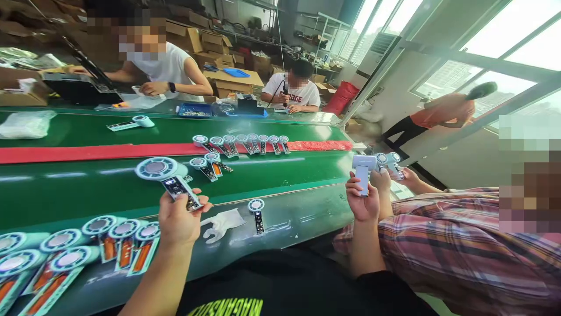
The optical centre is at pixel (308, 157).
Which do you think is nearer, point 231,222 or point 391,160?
point 231,222

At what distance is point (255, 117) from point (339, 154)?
0.74 m

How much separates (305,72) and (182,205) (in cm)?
117.2

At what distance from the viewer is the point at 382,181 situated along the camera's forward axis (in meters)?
0.48

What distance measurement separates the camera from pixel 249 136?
0.79 meters

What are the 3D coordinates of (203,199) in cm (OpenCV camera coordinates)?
(-22.2, 11.8, 29.2)

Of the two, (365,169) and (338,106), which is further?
(338,106)

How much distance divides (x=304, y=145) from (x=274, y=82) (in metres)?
0.78

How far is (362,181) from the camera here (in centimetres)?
33.6

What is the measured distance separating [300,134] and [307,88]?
2.614ft

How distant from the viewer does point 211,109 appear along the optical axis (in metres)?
0.95

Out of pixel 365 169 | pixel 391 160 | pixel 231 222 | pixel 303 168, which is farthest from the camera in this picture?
pixel 303 168

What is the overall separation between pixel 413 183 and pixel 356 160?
14.11 inches

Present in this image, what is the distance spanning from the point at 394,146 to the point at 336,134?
5.798ft

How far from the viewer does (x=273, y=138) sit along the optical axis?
0.82 m

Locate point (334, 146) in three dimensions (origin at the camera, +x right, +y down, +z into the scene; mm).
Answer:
(198, -109, 1021)

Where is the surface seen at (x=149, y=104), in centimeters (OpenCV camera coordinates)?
(-93.3, -41.5, 80.6)

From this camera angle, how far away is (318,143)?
0.99m

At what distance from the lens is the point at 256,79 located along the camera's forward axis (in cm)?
234.8

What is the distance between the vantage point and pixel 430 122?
1899 mm

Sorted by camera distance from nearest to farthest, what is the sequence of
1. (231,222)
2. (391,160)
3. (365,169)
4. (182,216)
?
(182,216) → (365,169) → (231,222) → (391,160)

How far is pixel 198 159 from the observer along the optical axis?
647mm
